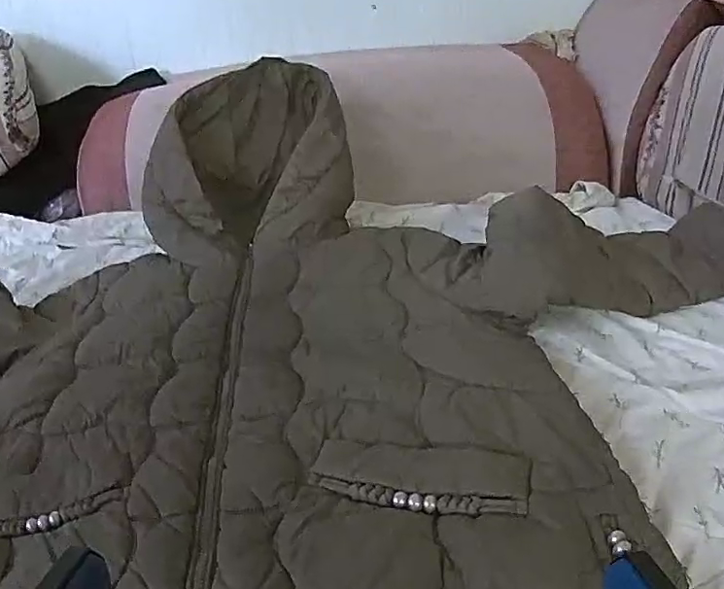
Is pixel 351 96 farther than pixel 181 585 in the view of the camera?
Yes

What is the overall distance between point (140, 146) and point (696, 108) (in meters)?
0.810

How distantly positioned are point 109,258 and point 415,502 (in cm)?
63.0

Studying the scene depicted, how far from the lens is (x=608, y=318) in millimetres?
630

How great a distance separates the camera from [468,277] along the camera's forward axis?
2.045 feet

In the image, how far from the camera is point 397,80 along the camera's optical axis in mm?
901

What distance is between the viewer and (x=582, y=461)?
1.314 ft

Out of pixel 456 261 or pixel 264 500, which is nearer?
pixel 264 500

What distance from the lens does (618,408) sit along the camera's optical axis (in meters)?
0.502

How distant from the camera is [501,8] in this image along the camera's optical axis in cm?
105.1

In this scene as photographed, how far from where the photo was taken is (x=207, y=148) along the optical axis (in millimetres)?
778

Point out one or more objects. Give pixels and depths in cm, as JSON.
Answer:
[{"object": "pink bolster", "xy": [464, 108], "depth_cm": 88.5}]

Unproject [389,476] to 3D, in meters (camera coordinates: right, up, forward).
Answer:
(0.019, -0.122, 0.391)

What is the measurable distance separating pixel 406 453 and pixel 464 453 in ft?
0.134

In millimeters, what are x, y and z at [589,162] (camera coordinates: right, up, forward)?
(364, 221, 908)

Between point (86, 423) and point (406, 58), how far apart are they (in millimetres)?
790

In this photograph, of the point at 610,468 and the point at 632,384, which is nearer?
the point at 610,468

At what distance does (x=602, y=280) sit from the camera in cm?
59.6
